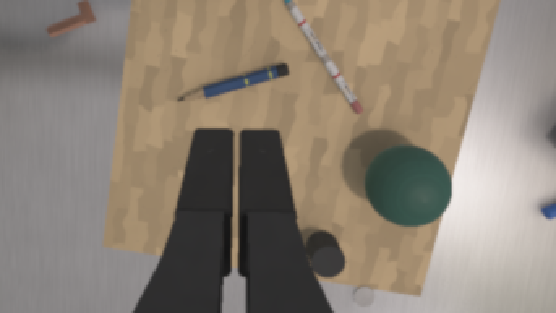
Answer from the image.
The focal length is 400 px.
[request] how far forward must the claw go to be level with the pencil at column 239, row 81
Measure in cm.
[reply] 24.0 centimetres
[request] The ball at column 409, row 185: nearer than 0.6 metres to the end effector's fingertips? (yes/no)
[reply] yes
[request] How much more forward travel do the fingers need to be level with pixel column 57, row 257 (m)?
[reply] 0.210 metres
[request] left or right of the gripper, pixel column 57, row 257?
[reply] left
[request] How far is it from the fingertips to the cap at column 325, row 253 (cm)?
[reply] 28.5 centimetres
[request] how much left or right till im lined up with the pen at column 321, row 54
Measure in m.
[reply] right: 0.070 metres
